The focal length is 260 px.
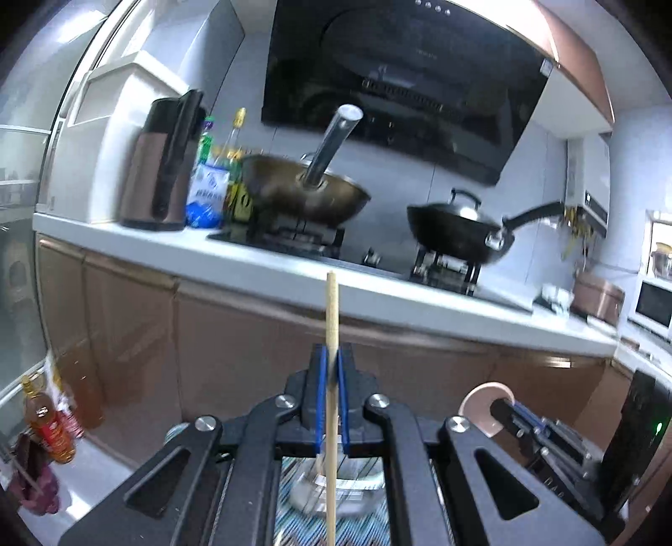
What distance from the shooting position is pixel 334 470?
115mm

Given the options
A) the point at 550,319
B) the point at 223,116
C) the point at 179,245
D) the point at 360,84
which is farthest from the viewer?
the point at 223,116

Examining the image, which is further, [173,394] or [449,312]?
[173,394]

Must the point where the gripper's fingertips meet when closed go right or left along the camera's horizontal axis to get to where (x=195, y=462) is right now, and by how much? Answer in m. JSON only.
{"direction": "left", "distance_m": 0.039}

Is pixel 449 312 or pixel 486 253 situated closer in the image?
pixel 449 312

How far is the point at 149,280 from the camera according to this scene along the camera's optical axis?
339 millimetres

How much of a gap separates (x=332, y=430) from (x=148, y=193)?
46.5 cm

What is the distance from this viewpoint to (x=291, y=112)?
722mm

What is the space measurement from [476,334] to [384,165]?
2.271 feet

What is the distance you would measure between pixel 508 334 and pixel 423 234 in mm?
343

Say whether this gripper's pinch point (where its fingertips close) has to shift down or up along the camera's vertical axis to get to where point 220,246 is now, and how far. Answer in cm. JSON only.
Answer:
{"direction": "up", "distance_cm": 9.0}

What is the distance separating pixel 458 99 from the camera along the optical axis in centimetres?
49.1

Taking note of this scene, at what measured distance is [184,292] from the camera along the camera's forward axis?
0.344 metres

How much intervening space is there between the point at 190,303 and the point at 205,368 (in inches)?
4.58

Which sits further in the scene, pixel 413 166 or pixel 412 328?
pixel 413 166

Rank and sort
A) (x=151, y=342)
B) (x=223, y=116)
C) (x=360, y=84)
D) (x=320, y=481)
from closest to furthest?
(x=320, y=481) < (x=151, y=342) < (x=360, y=84) < (x=223, y=116)

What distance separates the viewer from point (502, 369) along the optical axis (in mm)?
393

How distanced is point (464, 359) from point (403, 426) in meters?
0.376

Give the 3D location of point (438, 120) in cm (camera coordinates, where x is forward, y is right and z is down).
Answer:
(66.2, 34.2, -52.4)

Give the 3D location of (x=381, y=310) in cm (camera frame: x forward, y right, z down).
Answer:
(34.8, 6.7, 3.9)

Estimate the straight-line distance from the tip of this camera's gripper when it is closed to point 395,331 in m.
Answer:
0.250

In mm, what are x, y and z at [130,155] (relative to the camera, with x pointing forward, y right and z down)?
(359, -416, -261)

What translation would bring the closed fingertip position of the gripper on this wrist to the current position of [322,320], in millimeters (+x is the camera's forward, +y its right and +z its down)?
(224, -13, 17)

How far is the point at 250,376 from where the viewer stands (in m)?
0.380

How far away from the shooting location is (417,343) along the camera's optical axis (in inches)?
14.46

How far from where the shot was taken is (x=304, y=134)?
0.808 meters

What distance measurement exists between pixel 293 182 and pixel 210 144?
26.1 centimetres
